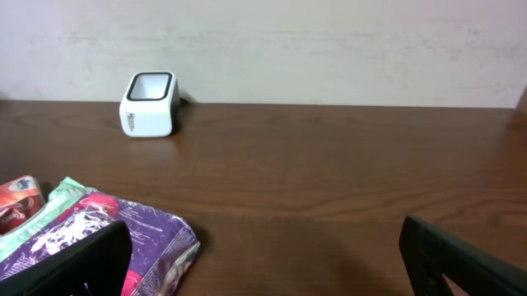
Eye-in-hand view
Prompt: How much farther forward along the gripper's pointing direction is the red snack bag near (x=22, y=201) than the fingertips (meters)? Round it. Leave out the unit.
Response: 0.18

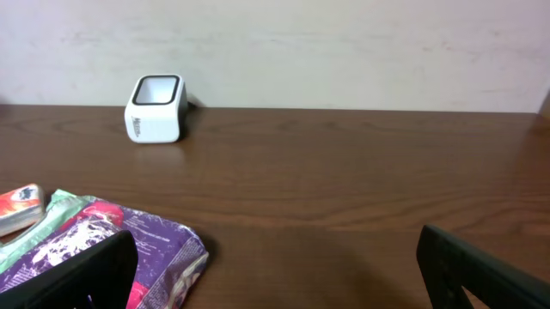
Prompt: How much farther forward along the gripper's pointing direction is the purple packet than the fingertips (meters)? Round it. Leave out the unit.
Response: 0.09

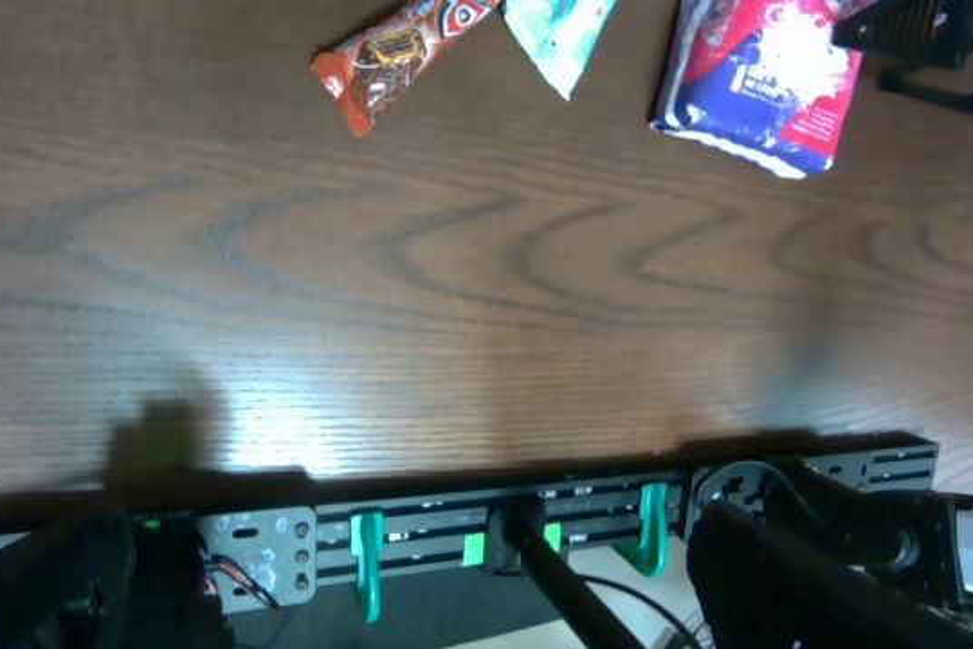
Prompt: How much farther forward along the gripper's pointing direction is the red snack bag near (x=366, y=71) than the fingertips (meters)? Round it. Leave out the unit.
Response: 0.31

